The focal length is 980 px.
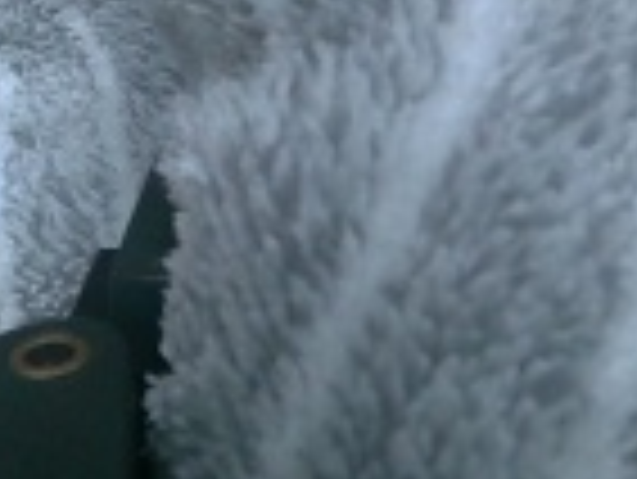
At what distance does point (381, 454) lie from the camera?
66 mm

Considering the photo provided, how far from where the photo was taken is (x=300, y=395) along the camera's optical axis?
0.225ft

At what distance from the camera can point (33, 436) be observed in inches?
2.64

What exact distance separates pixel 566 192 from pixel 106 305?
4.1cm

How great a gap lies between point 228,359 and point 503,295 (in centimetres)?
2.0

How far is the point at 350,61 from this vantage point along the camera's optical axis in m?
0.075

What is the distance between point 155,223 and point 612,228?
0.041 m

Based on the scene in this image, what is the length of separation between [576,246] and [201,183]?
3.0cm

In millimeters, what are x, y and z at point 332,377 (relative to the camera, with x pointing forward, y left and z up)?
(68, -1, -9)

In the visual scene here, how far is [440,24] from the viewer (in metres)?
0.074

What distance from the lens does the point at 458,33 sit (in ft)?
0.240

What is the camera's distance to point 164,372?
0.253ft

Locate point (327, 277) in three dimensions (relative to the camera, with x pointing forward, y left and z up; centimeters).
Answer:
(7.0, -0.1, -0.3)

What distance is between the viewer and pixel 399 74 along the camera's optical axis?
73 mm

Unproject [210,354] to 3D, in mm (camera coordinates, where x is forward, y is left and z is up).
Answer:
(73, 8, -8)

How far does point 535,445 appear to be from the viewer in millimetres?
65
